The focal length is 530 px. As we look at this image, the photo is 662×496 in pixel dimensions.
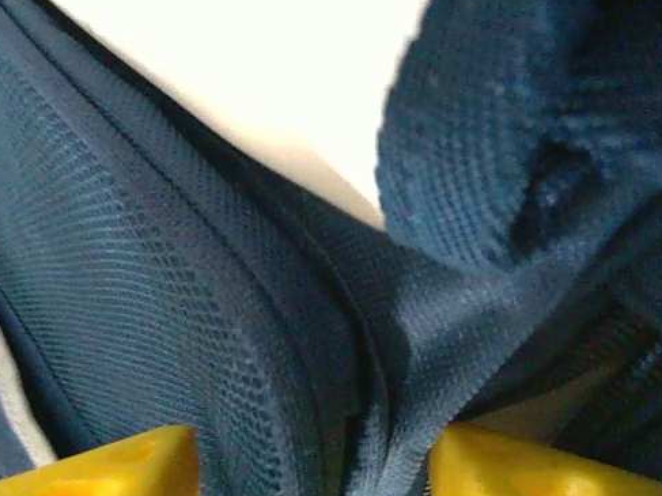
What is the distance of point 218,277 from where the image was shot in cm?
8.9

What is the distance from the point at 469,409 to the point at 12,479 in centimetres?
6.7

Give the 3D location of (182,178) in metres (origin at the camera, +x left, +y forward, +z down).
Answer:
(0.028, 0.097, -0.013)

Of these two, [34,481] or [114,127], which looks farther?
[114,127]

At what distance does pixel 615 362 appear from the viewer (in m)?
0.078

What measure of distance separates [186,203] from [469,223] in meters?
0.053

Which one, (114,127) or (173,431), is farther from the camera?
(114,127)

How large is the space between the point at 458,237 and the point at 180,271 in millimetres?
51

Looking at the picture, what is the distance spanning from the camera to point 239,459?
9.5 cm

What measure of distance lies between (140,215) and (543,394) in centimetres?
7.6

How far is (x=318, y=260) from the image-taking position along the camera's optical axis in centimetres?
9.2

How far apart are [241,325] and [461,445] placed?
3.9cm

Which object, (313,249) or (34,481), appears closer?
(34,481)

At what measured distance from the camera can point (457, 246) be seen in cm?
6.6

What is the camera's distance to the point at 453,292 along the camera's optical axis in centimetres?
7.8

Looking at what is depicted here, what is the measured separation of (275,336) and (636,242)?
0.170ft

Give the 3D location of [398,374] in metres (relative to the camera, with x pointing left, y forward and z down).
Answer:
(-0.011, 0.087, 0.021)

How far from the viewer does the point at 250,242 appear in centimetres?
9.0

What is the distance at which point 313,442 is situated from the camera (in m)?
0.085

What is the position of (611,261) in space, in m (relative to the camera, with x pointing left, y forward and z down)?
(-0.034, 0.066, 0.002)

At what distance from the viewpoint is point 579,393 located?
82mm
